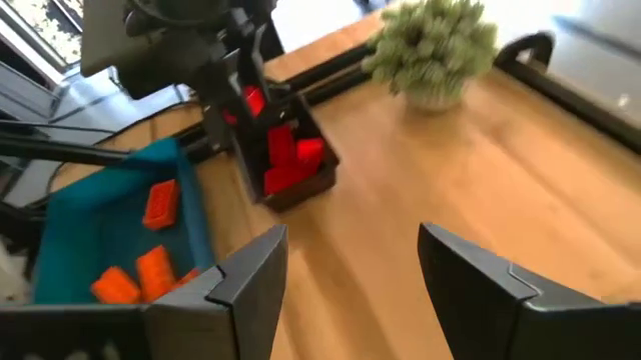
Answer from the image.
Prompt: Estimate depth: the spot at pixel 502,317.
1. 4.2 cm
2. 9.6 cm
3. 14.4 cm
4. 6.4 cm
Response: 4

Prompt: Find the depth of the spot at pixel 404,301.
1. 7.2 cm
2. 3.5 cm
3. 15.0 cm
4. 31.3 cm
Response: 4

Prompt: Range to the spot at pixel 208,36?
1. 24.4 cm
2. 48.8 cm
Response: 1

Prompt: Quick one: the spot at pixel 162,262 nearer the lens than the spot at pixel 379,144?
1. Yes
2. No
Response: 1

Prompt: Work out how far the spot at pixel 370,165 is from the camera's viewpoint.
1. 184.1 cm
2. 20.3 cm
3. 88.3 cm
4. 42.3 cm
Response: 4

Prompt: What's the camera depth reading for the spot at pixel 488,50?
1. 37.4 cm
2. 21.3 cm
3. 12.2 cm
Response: 1

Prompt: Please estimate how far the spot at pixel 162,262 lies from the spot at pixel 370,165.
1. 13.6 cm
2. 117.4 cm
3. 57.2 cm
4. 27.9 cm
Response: 4

